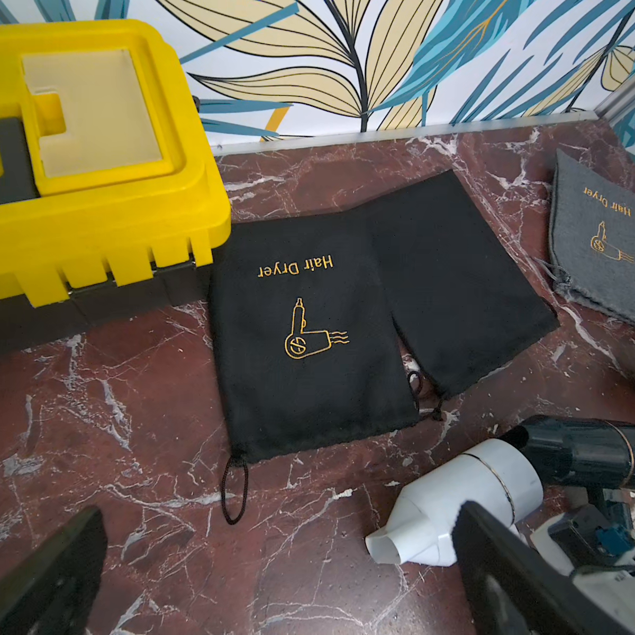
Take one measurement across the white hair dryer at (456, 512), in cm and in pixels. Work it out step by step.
Actual size ≈ 16.4 cm
Edge pixels: (373, 559), (534, 468)
Size in the image = sqrt((534 - 373)^2 + (559 - 468)^2) = 185 px
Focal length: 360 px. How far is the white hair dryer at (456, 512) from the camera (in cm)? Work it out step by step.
Distance from the camera = focal length * actual size / size in the image = 360 * 16.4 / 185 = 31.9 cm
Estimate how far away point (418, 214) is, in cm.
48.1
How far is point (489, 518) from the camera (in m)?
0.084
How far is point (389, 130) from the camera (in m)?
0.557
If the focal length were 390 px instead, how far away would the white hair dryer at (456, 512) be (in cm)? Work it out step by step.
Distance from the camera = focal length * actual size / size in the image = 390 * 16.4 / 185 = 34.6 cm
